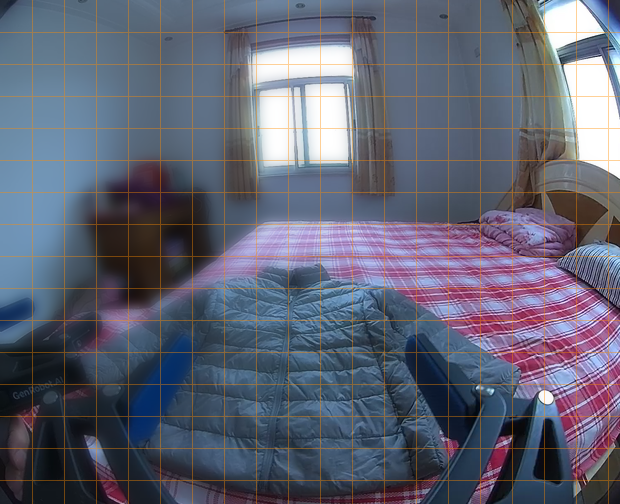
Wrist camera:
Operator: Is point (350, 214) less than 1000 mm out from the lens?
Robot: No
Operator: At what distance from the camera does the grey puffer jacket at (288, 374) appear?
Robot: 413 mm
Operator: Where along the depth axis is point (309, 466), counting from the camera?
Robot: 242 mm
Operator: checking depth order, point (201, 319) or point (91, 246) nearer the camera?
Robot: Point (201, 319)
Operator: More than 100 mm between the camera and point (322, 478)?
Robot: Yes
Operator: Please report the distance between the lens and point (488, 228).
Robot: 1281 mm
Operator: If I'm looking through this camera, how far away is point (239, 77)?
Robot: 2095 mm
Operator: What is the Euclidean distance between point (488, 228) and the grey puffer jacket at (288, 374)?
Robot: 1468 mm
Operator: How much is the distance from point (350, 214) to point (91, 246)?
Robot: 2411 mm
